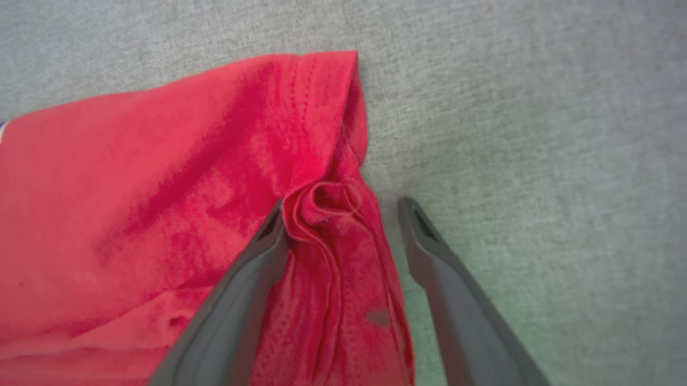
Find the distance between the point at x=592, y=365 and the camera.
A. 13.2 cm B. 8.5 cm
B. 8.5 cm

Estimate, in the real 3D scene, the distance from the point at x=584, y=213 to the point at x=592, y=365.
A. 5.3 cm B. 14.7 cm C. 8.8 cm D. 24.4 cm
A. 5.3 cm

what depth is the point at x=52, y=331 at
A. 21.9 cm B. 46.8 cm C. 10.2 cm
C. 10.2 cm

Please report the distance between the lens and the point at x=253, y=80.
A. 8.7 cm B. 4.6 cm
A. 8.7 cm

